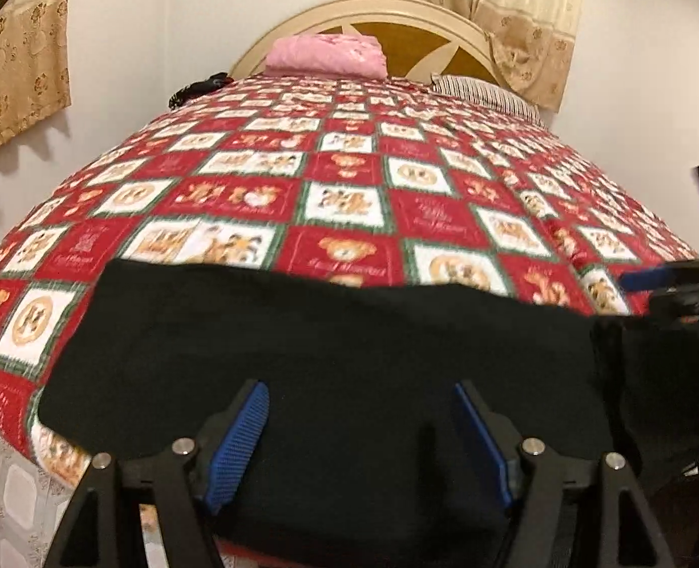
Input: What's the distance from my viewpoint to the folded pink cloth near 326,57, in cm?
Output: Approx. 112.3 cm
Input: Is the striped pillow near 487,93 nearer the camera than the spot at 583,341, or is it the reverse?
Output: The spot at 583,341
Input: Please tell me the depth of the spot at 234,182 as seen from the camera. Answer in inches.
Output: Approx. 12.5 in
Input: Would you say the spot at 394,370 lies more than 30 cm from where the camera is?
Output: No
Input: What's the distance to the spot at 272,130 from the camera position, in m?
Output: Approx. 0.473 m
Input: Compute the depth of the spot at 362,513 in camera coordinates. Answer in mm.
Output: Approx. 96 mm
